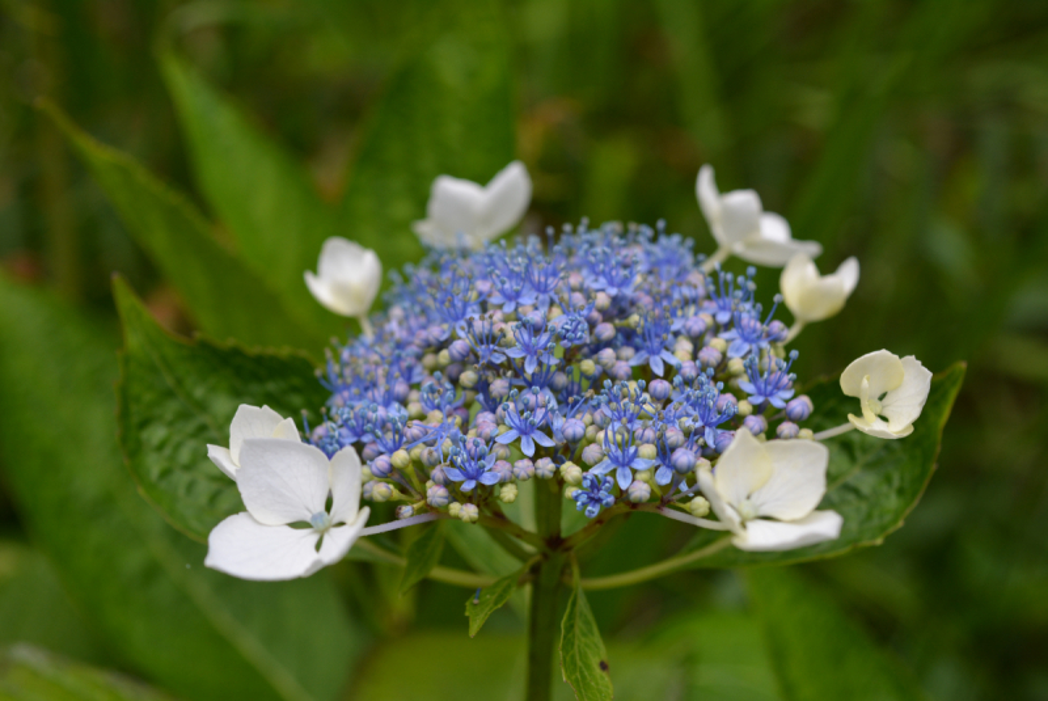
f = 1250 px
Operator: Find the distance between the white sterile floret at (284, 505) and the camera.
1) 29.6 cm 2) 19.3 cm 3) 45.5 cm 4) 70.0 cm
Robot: 2
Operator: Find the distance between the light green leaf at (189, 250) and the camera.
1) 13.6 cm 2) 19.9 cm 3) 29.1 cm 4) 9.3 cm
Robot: 3
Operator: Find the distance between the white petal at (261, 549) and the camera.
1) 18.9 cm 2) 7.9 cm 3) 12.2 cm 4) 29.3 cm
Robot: 1
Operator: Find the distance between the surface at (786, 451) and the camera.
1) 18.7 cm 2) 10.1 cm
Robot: 1
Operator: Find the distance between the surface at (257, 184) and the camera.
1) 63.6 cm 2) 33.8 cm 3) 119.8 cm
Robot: 2
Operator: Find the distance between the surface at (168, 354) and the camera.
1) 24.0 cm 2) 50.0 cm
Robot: 1
